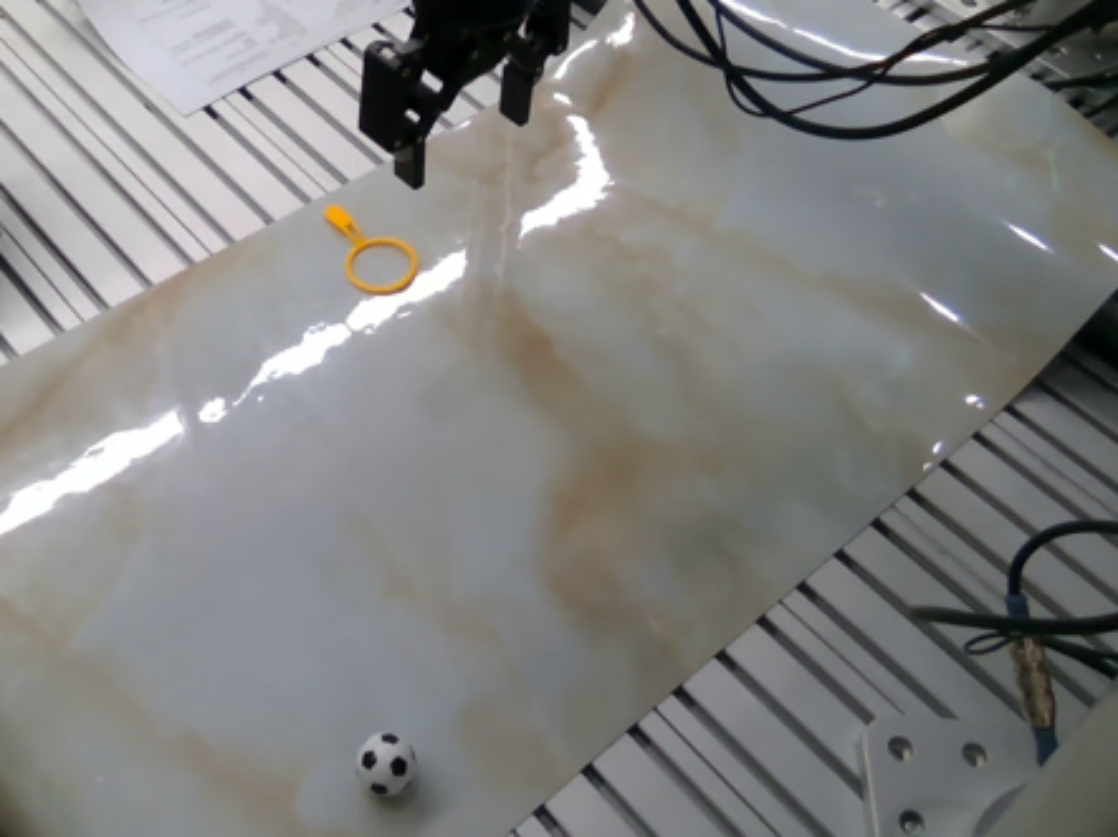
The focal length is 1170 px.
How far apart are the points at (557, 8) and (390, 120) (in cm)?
13.2
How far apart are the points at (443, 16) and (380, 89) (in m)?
0.053
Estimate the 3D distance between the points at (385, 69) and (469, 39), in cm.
5.5
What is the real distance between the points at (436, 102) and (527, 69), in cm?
8.1
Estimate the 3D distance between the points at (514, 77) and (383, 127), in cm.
11.8
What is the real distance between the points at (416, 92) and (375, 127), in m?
0.032
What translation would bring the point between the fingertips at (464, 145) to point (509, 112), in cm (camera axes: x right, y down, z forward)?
3.0, -2.5, 1.6
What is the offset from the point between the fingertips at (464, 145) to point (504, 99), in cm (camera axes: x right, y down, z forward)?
2.7, -3.2, 1.3
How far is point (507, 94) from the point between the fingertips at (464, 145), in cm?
4.5
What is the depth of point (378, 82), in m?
0.657
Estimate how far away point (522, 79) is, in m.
0.735
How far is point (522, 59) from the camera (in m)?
0.702
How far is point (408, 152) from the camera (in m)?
0.700
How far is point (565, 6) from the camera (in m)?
0.706
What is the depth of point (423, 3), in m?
0.637
